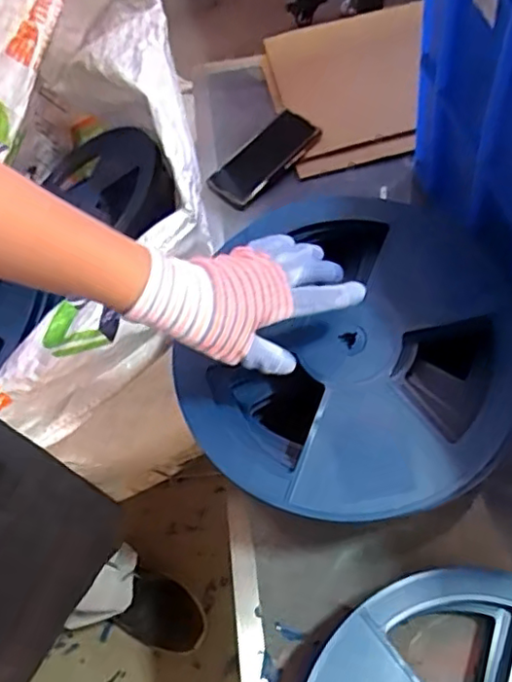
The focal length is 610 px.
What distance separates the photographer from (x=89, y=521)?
2.245ft

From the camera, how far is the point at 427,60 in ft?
2.232

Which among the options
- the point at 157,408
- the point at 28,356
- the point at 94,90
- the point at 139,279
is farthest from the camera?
the point at 94,90

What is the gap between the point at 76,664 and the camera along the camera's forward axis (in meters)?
1.020

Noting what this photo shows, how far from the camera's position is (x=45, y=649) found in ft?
2.228

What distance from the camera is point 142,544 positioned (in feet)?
3.553

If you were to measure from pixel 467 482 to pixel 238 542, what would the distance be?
0.851 feet

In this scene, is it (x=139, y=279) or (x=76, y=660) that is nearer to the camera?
(x=139, y=279)

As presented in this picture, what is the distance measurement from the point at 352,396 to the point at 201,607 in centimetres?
62.8

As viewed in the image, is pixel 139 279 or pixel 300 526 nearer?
pixel 139 279

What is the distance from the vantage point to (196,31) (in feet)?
5.780

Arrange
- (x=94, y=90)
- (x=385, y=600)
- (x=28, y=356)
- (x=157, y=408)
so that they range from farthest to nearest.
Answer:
(x=94, y=90) > (x=157, y=408) > (x=28, y=356) > (x=385, y=600)

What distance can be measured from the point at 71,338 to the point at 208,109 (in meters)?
0.512

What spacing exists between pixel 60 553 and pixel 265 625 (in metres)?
0.223

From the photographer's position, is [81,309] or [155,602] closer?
[81,309]

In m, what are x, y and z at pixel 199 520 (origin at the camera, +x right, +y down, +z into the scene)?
(-0.096, 0.319, 1.102)

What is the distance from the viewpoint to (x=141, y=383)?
836 mm

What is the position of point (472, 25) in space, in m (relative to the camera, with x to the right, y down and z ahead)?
(0.198, -0.287, 0.544)

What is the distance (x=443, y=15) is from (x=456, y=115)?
3.73 inches

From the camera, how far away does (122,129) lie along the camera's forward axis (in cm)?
108.5

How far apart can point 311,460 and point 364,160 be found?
19.06 inches

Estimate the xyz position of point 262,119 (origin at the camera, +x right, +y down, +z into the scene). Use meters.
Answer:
(0.013, -0.325, 0.912)

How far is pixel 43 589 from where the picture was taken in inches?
25.69
